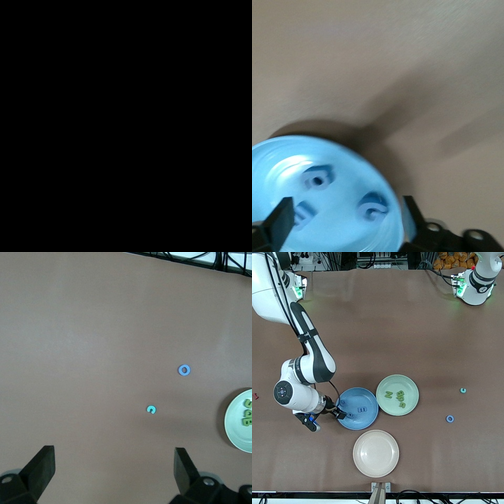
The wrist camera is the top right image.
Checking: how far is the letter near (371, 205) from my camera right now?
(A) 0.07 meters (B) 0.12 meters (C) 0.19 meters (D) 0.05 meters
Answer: C
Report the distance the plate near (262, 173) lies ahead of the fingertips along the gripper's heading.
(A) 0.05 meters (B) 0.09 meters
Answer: A
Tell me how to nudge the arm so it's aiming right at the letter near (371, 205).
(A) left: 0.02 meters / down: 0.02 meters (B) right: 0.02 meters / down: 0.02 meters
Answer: B
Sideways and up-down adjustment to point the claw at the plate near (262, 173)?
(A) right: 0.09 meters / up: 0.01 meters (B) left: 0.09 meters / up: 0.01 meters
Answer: B
